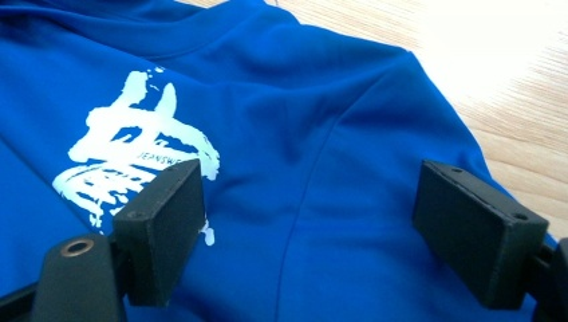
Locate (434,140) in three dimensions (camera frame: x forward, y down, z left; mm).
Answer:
(103, -7, -54)

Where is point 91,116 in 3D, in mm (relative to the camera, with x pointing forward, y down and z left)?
(119, -18, 79)

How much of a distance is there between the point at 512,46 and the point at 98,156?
19.7 centimetres

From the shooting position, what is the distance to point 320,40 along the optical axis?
0.13 metres

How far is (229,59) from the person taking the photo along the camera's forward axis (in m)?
0.13

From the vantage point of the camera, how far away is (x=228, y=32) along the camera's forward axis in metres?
0.14

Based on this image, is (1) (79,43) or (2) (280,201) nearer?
(2) (280,201)

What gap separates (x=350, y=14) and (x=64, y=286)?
169 mm

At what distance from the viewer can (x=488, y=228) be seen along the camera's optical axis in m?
0.07

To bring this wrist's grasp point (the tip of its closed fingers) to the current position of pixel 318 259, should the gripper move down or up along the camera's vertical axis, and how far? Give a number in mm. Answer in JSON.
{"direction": "down", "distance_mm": 25}

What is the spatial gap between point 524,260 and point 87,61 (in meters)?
0.18

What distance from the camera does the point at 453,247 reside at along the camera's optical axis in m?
0.08

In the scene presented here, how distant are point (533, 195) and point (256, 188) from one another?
103 millimetres

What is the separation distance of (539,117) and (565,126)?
0.41 inches

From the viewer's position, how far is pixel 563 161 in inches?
4.52

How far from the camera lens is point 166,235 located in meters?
0.07

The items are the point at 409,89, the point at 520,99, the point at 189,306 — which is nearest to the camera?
the point at 189,306

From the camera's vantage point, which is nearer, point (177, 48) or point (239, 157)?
point (239, 157)

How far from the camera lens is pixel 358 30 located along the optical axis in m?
0.15

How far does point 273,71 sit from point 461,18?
0.11 meters

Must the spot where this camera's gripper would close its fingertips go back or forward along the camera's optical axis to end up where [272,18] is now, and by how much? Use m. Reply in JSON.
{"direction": "forward", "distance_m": 0.033}

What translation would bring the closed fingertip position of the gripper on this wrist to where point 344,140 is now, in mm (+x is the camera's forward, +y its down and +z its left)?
(-5, -14, -14)

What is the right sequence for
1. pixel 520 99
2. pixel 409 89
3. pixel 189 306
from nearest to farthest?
1. pixel 189 306
2. pixel 409 89
3. pixel 520 99

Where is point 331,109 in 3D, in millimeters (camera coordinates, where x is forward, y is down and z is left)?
(114, -20, -19)

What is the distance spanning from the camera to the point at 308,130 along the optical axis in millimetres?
111

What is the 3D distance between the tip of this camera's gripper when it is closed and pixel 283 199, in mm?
17

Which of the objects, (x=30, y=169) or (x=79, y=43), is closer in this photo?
(x=30, y=169)
